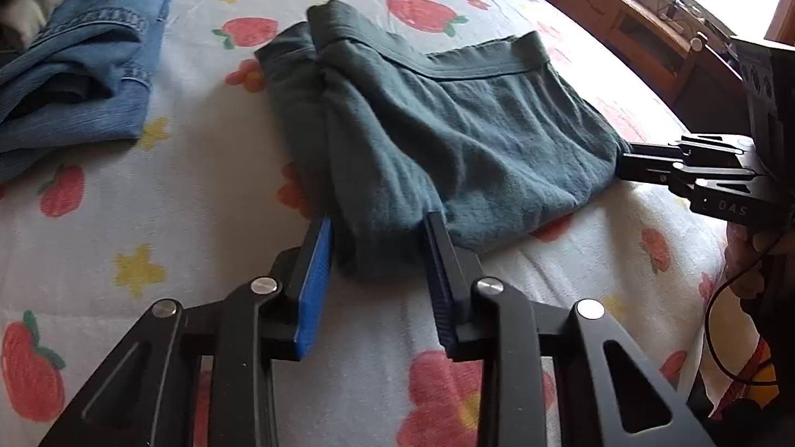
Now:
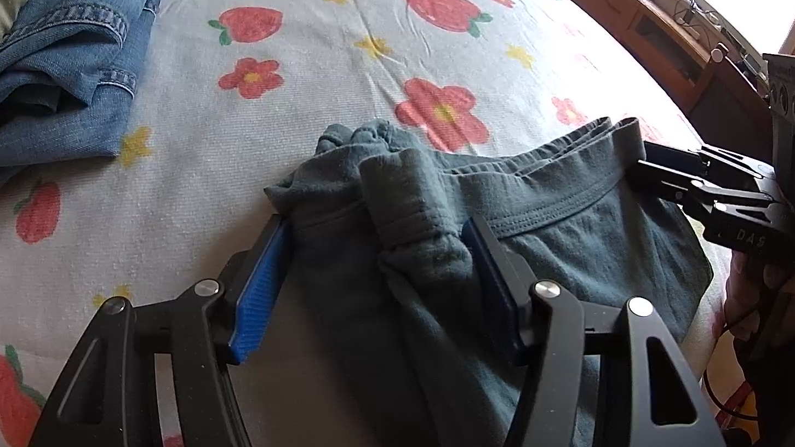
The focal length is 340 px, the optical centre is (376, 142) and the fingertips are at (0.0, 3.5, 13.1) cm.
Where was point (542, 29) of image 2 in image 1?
[516, 28]
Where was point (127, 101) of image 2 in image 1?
[146, 95]
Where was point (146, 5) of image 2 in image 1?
[159, 15]
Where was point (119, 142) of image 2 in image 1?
[140, 127]
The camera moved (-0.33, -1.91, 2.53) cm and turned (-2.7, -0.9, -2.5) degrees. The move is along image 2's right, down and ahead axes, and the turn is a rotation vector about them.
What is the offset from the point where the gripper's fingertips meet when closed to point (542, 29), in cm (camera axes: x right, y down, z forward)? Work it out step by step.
Same point in image 1: (516, 28)
Lens distortion: too large to triangulate
Depth by eye ≈ 28.7 cm
Right of the camera ≈ 16.1 cm
Down from the camera ≈ -10.9 cm
From the fingertips = (right, down, depth) − fingertips = (16.1, -10.9, 28.7) − (0.0, 3.5, 13.1) = (16.1, -14.4, 15.6) cm
If I closed now, would that point be between the fingertips? no
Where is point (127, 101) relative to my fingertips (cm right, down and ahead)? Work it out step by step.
Same point in image 1: (146, 95)
Lens distortion: too large to triangulate
Depth by eye ≈ 12.9 cm
Right of the camera ≈ -11.8 cm
Down from the camera ≈ -1.9 cm
From the fingertips = (right, down, depth) − fingertips = (-11.8, -1.9, 12.9) − (0.0, 3.5, 13.1) = (-11.8, -5.4, -0.2) cm
If I closed now, would that point be between the fingertips? no
